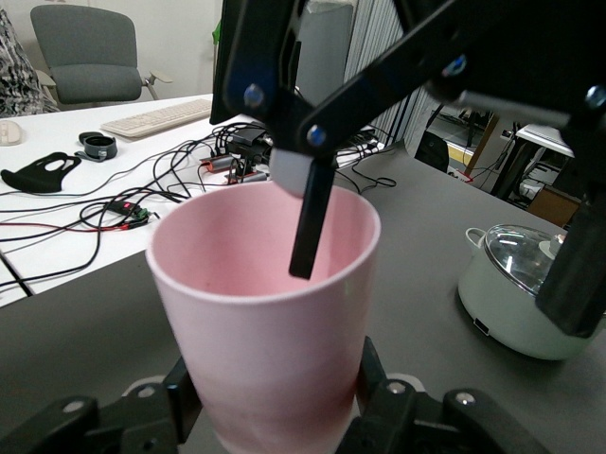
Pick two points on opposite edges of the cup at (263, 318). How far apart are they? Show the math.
True size ≈ 5.6 cm
Edge pixels: (165, 311), (365, 326)
Size in pixels = √((365 - 165)² + (326 - 311)²) = 201 px
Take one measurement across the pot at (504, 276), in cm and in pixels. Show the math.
True size ≈ 25.2 cm
Edge pixels: (491, 227), (558, 358)
Size in pixels = √((558 - 491)² + (358 - 227)²) = 147 px
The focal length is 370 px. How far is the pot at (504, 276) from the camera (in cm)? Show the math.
Distance = focal length · true size / size in pixels = 370 · 25.2 / 147 = 63.4 cm
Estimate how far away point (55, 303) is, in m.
0.56
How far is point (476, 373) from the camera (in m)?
0.60
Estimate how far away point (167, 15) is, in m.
2.18
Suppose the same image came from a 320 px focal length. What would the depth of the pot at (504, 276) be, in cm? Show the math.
Distance = focal length · true size / size in pixels = 320 · 25.2 / 147 = 54.9 cm
